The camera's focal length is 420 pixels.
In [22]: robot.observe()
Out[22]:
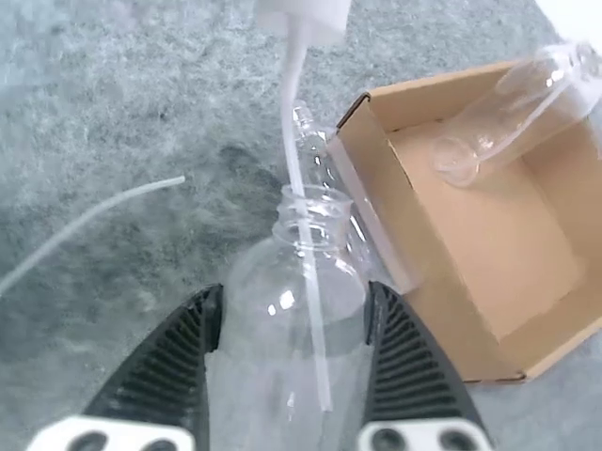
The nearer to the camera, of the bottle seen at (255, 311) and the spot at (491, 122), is the bottle seen at (255, 311).
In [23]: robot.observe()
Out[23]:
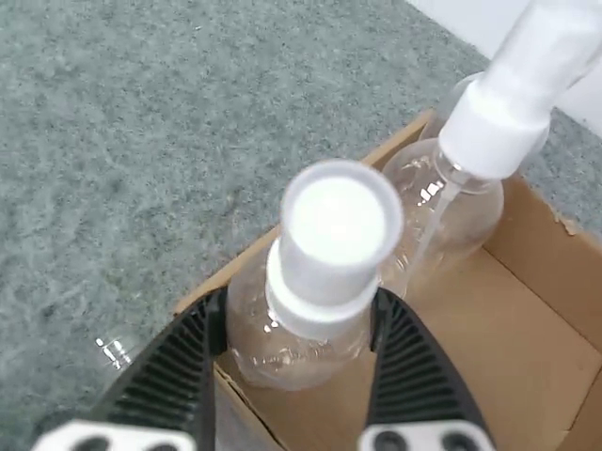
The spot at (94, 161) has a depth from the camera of 27 centimeters.
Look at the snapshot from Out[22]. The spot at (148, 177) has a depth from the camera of 21 centimeters.
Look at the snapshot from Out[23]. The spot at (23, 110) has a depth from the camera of 28 centimeters.
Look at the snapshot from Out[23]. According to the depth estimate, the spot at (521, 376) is 22 centimeters from the camera.
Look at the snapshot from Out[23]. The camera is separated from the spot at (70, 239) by 24 centimeters.
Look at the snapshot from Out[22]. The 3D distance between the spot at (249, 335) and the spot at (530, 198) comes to 26 centimeters.
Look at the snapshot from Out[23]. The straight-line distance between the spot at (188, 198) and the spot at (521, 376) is 21 centimeters.
